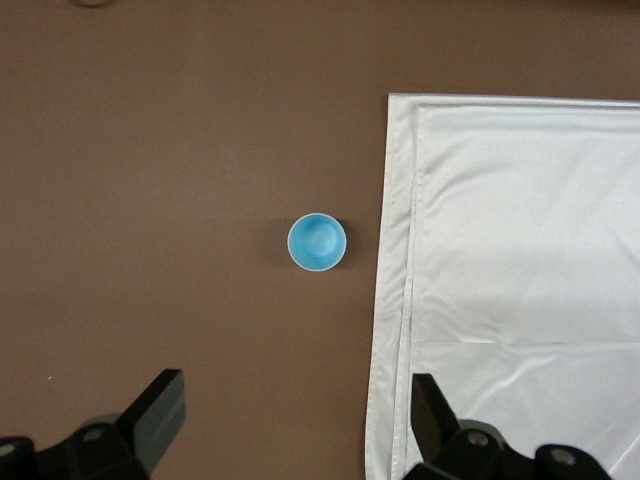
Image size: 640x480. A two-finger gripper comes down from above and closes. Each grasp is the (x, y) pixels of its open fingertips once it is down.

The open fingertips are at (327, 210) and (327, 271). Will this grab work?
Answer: Yes

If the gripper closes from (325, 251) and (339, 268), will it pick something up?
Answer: Yes

